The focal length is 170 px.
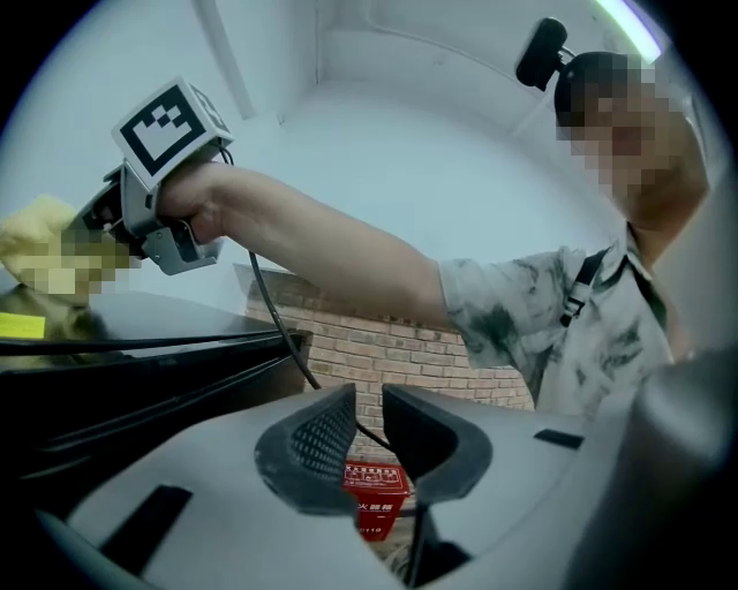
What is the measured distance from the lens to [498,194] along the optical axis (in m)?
0.787

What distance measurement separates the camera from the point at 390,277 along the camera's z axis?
15.7 cm

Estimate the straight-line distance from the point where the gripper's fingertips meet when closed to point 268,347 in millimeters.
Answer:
151

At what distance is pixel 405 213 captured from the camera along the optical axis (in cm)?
70.2

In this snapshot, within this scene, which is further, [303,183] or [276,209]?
[303,183]

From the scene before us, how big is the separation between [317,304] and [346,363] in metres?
0.309

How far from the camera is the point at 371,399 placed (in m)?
0.768

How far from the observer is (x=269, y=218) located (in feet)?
0.440

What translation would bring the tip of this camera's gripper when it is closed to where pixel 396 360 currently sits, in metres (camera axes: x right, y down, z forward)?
(0.124, 0.250, 0.695)

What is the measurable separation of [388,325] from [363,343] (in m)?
0.145

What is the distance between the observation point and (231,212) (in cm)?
12.6

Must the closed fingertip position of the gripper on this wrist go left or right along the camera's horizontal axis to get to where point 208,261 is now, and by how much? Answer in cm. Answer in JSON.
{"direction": "left", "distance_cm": 18.1}

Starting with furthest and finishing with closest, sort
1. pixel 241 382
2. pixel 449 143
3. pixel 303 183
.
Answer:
pixel 449 143
pixel 303 183
pixel 241 382

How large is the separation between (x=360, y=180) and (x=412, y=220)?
0.303 meters

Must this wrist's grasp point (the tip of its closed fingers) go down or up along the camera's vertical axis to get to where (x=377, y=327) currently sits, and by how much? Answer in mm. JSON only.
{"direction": "down", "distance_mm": 92}

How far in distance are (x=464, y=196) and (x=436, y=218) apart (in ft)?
0.805

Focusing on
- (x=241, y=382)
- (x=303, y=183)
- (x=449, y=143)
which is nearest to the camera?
(x=241, y=382)

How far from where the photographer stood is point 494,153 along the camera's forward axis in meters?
0.842

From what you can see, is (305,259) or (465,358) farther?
(465,358)

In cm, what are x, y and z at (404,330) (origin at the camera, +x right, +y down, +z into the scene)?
(17.2, 16.0, 82.6)

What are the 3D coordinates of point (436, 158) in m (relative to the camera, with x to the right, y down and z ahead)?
(0.370, -0.762, 0.765)

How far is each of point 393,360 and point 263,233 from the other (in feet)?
2.583

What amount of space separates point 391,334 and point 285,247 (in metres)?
0.735

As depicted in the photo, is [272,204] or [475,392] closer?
[272,204]

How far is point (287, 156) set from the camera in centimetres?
68.7

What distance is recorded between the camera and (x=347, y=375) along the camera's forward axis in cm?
77.4

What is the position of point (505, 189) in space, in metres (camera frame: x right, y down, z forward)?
(0.841, -0.665, 0.802)
